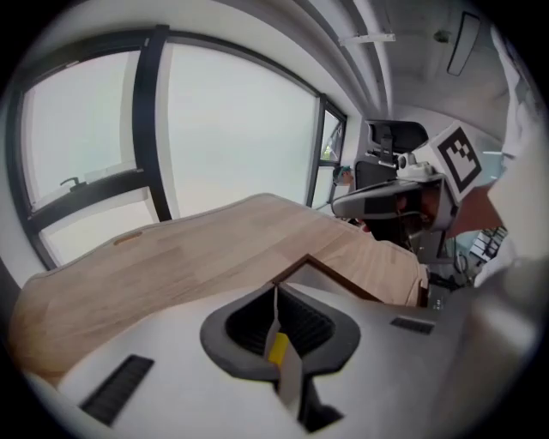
Of point (306, 263) and point (259, 226), the camera is farther from point (259, 226).
The photo places point (328, 153) at a depth of 79.1 in.
The camera is separated from point (252, 223) by 17.2 in.
The depth of point (322, 273) is 6.3 in.
